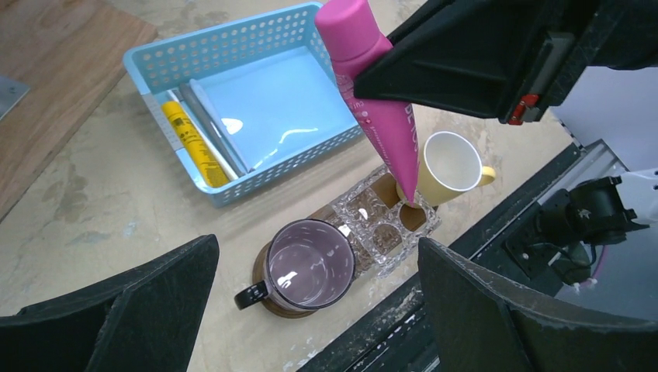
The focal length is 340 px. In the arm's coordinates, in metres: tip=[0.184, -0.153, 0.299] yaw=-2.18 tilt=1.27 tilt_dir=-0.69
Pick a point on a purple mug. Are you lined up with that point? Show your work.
Purple mug: pixel (309, 266)
Where the gripper would land if it went straight down: (272, 291)
Error right in the picture ≈ 0.050 m
Error up in the picture ≈ 0.039 m
Picture right, in the arm's axes = (cos(yaw), sin(yaw)) = (cos(-2.18), sin(-2.18)) = (-0.572, -0.820)
Picture up, in the arm's axes = (-sin(yaw), cos(yaw)) = (0.820, -0.572)
Move = error right × picture right + error up × picture up = 0.050 × (-0.572, -0.820) + 0.039 × (0.820, -0.572) = (0.003, -0.063) m
Goal = tip + move = (0.184, -0.153) + (0.003, -0.063) = (0.187, -0.216) m
Length of the move = √(0.003² + (-0.063)²) = 0.063 m
Lined up (within 0.02 m)? 0.063 ≥ 0.02, so no
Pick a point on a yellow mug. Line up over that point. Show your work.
Yellow mug: pixel (453, 173)
Where the gripper would land if it went straight down: (272, 291)
Error right in the picture ≈ 0.221 m
Error up in the picture ≈ 0.153 m
Picture right, in the arm's axes = (cos(yaw), sin(yaw)) = (cos(-2.18), sin(-2.18)) = (-0.572, -0.820)
Picture up, in the arm's axes = (-sin(yaw), cos(yaw)) = (0.820, -0.572)
Move = error right × picture right + error up × picture up = 0.221 × (-0.572, -0.820) + 0.153 × (0.820, -0.572) = (-0.001, -0.269) m
Goal = tip + move = (0.184, -0.153) + (-0.001, -0.269) = (0.183, -0.422) m
Length of the move = √((-0.001)² + (-0.269)²) = 0.269 m
Lined up before the move (within 0.02 m)? 0.269 ≥ 0.02, so no
